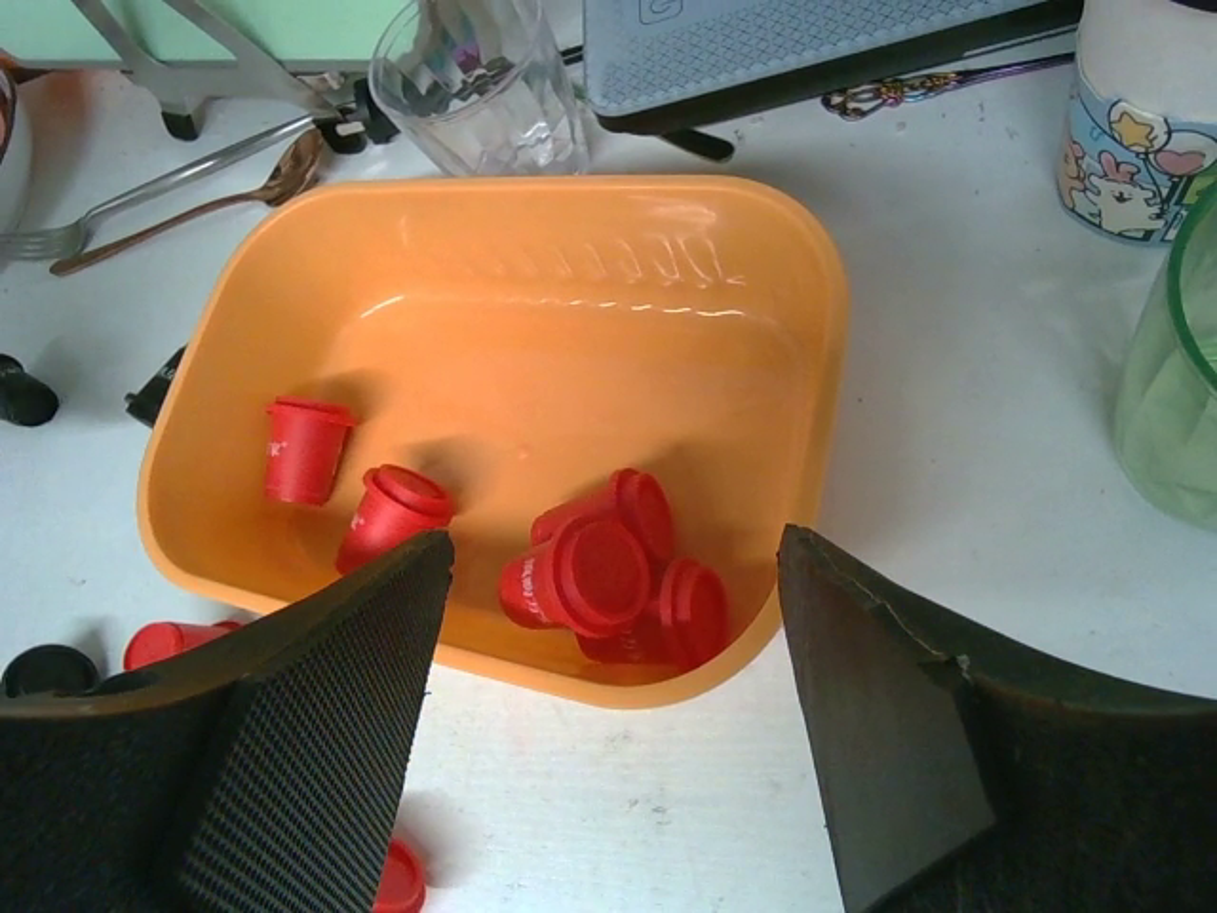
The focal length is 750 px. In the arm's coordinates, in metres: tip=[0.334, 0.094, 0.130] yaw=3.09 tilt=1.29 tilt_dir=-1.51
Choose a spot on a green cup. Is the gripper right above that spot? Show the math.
Green cup: pixel (1168, 385)
Where the gripper would land: (698, 627)
Error right in the picture: about 0.123 m
Error up in the picture: about 0.041 m
Picture right, in the arm's axes = (cos(yaw), sin(yaw)) = (cos(3.09), sin(3.09)) = (-0.999, 0.052)
Picture up, in the arm's axes = (-sin(yaw), cos(yaw)) = (-0.052, -0.999)
Move = error right * picture right + error up * picture up = 0.123 * (-0.999, 0.052) + 0.041 * (-0.052, -0.999) = (-0.125, -0.035) m
Goal = tip + move = (0.334, 0.094) + (-0.125, -0.035) = (0.209, 0.059) m
Distance to move = sqrt((-0.125)^2 + (-0.035)^2) = 0.130 m
Lined up (within 0.02 m)? 0.130 >= 0.02, so no
